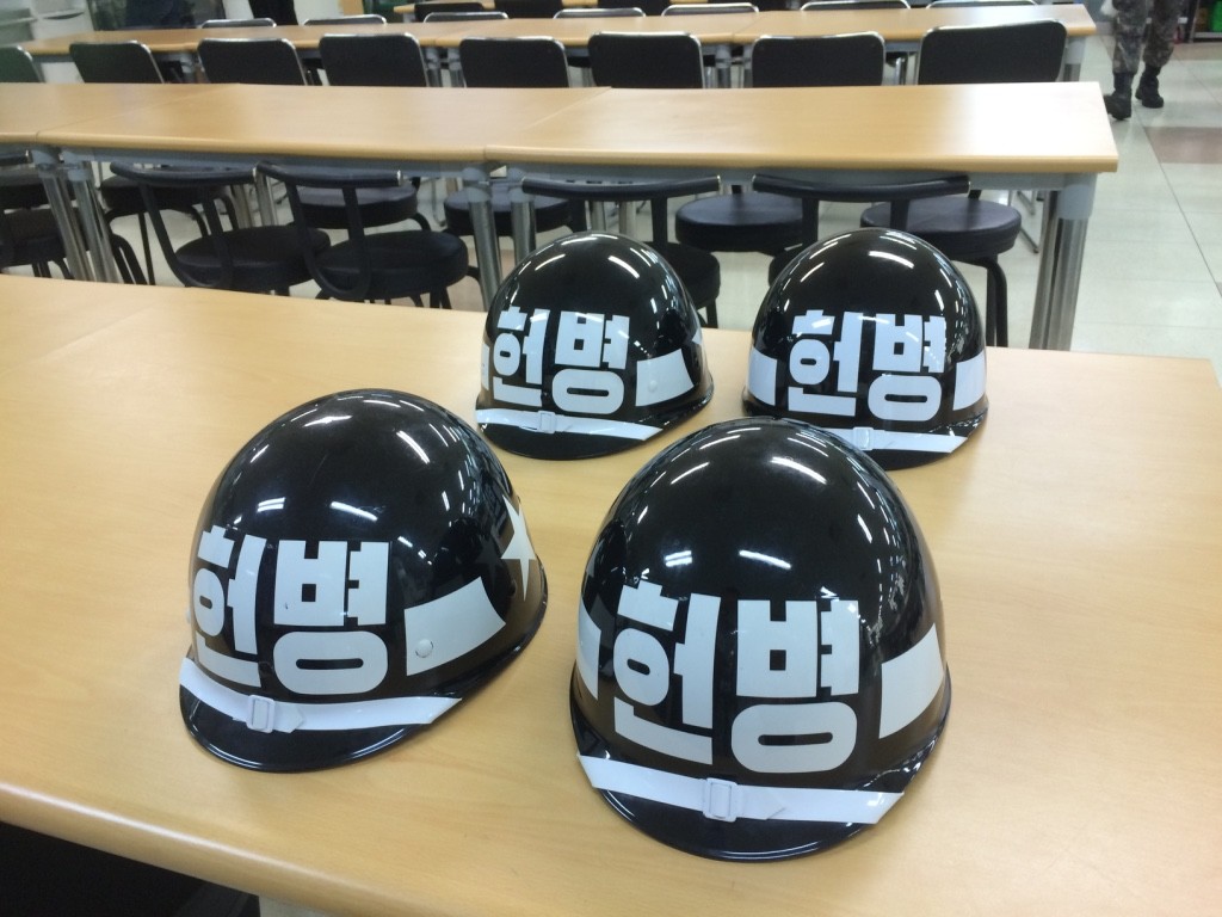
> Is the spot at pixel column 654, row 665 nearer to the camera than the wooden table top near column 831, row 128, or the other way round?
Closer: the spot at pixel column 654, row 665
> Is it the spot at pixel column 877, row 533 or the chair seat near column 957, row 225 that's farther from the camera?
Farther: the chair seat near column 957, row 225
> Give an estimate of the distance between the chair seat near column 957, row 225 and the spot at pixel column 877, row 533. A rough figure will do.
I get 1.9m.
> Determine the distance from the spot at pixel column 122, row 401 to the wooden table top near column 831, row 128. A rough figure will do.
1.6m or so.
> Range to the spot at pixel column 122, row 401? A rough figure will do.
I'd say 1.8m.
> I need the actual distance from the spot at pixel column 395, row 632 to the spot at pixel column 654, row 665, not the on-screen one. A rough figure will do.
Roughly 0.3m in a straight line.
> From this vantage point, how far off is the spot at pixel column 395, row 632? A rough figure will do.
Estimated at 1.2m.
